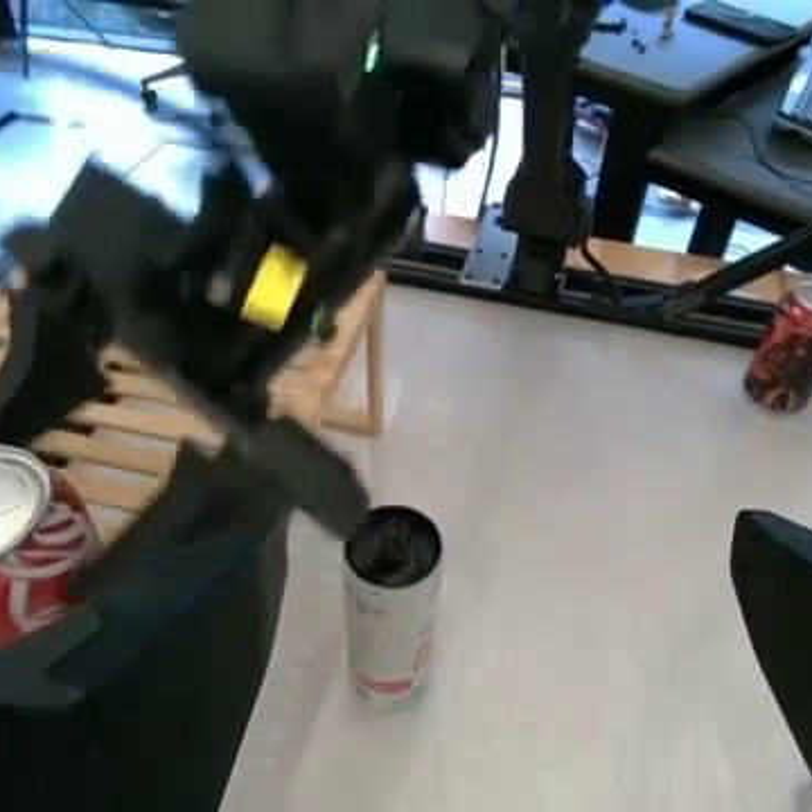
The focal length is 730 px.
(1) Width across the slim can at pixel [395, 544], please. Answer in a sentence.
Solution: The real-world width of the slim can at pixel [395, 544] is close to 2.0 inches.
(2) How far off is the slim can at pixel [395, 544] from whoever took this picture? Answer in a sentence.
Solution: The distance from the camera to the slim can at pixel [395, 544] is 15.8 inches.
